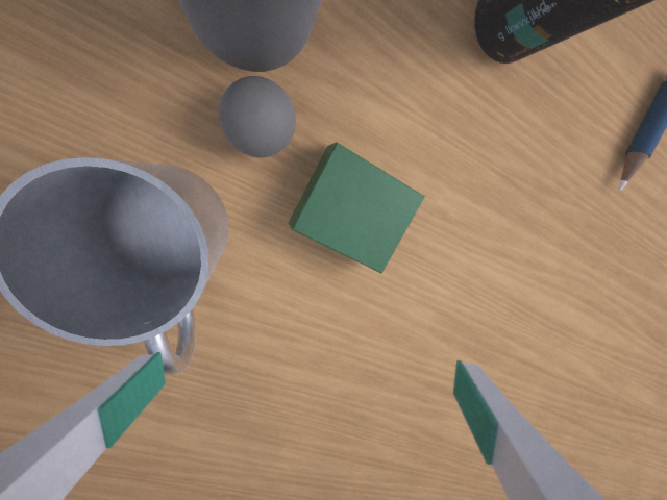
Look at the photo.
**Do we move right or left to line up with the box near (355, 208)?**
right

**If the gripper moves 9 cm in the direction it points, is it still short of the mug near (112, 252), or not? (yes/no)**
yes

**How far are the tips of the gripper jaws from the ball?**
13.0 cm

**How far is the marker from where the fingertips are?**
33.7 cm

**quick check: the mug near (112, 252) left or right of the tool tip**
left

